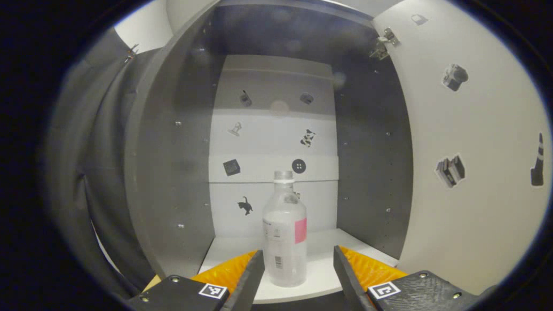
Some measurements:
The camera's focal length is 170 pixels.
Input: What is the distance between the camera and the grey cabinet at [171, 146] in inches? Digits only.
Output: 8.1
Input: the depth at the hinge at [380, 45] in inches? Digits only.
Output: 9.8
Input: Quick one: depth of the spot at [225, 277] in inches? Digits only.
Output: 3.4
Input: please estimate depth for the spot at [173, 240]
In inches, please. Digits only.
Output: 6.7
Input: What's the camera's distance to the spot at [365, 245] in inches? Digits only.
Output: 12.0
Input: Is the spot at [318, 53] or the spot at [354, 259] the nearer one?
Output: spot at [354, 259]
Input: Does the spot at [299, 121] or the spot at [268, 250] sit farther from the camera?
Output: spot at [299, 121]
